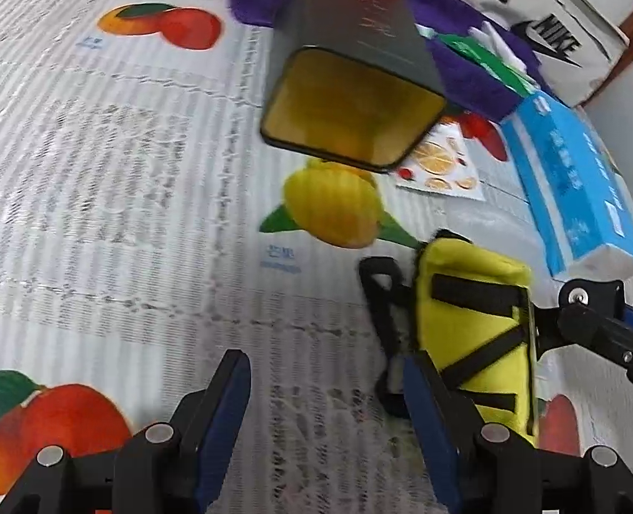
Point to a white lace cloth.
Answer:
(39,216)

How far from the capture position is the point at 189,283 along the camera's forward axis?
13.8 centimetres

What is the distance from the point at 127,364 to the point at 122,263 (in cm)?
3.7

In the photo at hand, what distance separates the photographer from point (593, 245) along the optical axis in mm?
205

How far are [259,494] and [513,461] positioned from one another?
0.09 meters

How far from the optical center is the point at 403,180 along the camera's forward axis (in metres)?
0.21

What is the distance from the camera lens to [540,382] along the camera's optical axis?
0.19 meters

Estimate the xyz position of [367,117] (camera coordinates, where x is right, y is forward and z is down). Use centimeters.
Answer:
(2.4, 17.2, -6.6)

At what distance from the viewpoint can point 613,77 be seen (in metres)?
0.58

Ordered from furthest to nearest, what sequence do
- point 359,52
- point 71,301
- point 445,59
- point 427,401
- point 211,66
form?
point 445,59 → point 211,66 → point 359,52 → point 71,301 → point 427,401

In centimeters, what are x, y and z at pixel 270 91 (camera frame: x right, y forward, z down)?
(-2.1, 16.5, -7.6)

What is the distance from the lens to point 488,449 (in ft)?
0.22

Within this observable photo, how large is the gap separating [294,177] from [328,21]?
0.254ft

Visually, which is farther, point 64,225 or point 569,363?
point 569,363

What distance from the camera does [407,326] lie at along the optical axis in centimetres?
16.8

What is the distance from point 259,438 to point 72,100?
17.6 cm

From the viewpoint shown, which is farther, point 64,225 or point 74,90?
point 74,90

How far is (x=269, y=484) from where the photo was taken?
116mm
